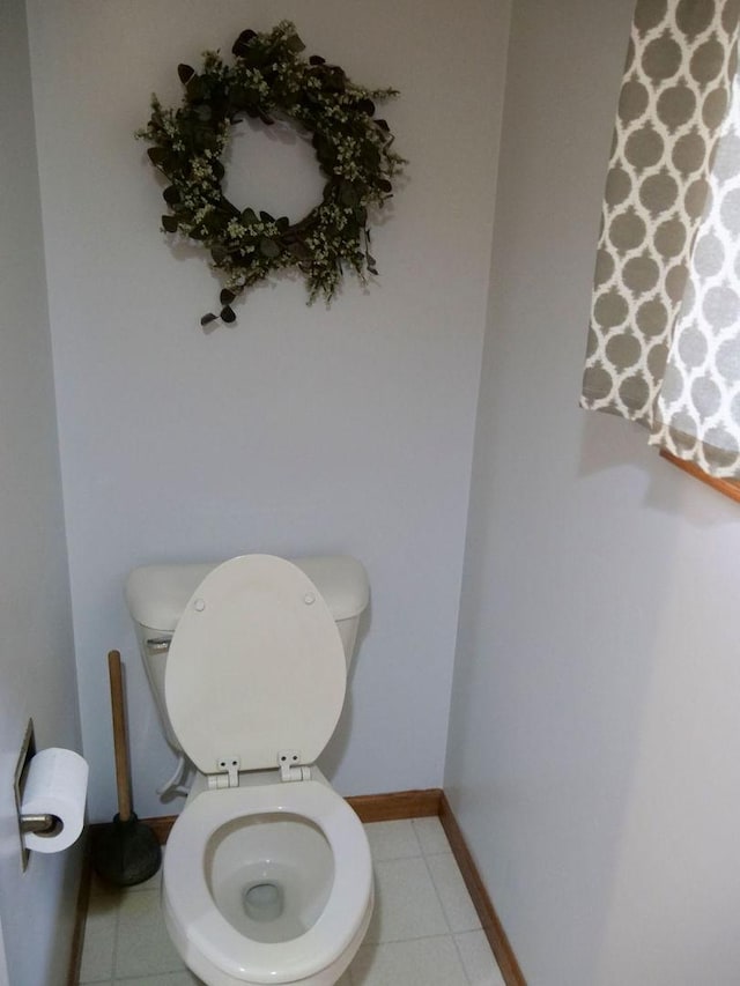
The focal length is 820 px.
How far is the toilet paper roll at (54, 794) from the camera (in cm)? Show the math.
Opposite edges: (57, 747), (48, 854)
Actual size: about 14.2 cm
Size in pixels = sqrt((57 - 48)^2 + (854 - 747)^2) = 107 px
Distance = focal length * actual size / size in pixels = 820 * 14.2 / 107 = 108.8 cm
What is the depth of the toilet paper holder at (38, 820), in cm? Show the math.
Opposite edges: (30, 720), (23, 871)
Actual size: about 20.0 cm
Size in pixels = sqrt((30 - 23)^2 + (871 - 720)^2) = 151 px
Distance = focal length * actual size / size in pixels = 820 * 20.0 / 151 = 108.6 cm
